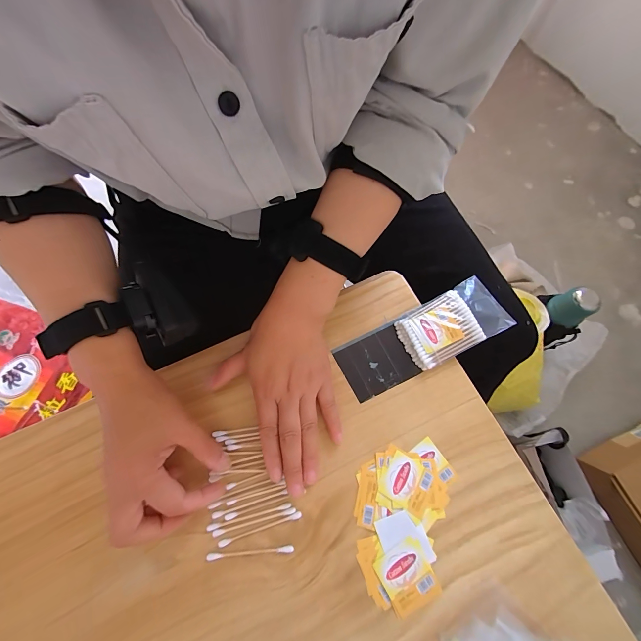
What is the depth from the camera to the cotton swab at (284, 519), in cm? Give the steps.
Edges: (218, 546), (301, 512)
True size parallel to the image plane: about 7.6 cm
Size in the image = sqrt((301 - 218)^2 + (546 - 512)^2) = 90 px
Focal length: about 310 px
Depth = focal length * true size / size in the image = 310 * 7.6 / 90 = 26.2 cm
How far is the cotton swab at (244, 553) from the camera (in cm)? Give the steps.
Edges: (205, 558), (294, 548)
True size parallel to the image plane: about 7.4 cm
Size in the image = sqrt((294 - 205)^2 + (558 - 548)^2) = 90 px
Depth = focal length * true size / size in the image = 310 * 7.4 / 90 = 25.5 cm
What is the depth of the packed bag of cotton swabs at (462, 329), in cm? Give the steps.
Edges: (405, 350), (495, 299)
True size parallel to the image plane: about 10.9 cm
Size in the image = sqrt((495 - 405)^2 + (350 - 299)^2) = 103 px
Depth = focal length * true size / size in the image = 310 * 10.9 / 103 = 32.8 cm
